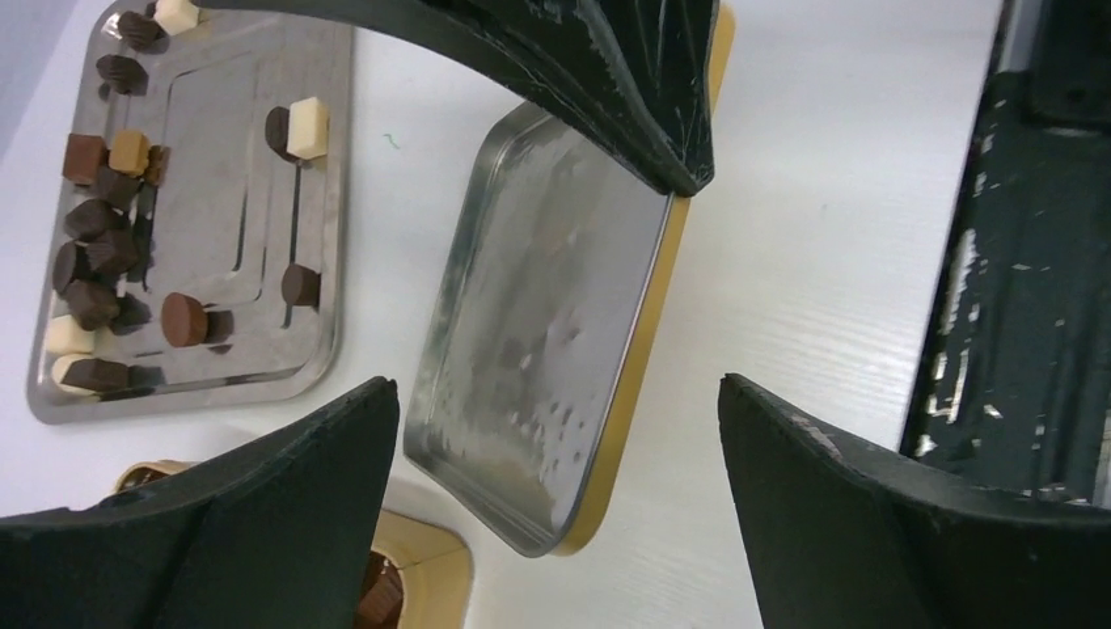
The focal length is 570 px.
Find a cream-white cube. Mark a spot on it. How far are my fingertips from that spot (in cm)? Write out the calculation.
Where the fingertips would meet: pixel (557, 387), depth ≈ 14.9 cm
Cream-white cube: pixel (307, 144), depth ≈ 35.5 cm
Forward = object depth - fingertip depth = 35.5 - 14.9 = 20.6 cm
Right of the fingertips ≈ -16.0 cm
Down from the fingertips ≈ -12.7 cm
Total distance = sqrt(forward^2 + right^2 + down^2) = sqrt(20.6^2 + (-16.0)^2 + (-12.7)^2) = 29.0 cm
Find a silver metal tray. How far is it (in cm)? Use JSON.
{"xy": [549, 304], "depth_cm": 20.8}
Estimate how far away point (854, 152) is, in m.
0.265
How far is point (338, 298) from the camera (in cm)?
33.7
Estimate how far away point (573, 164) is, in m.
0.241
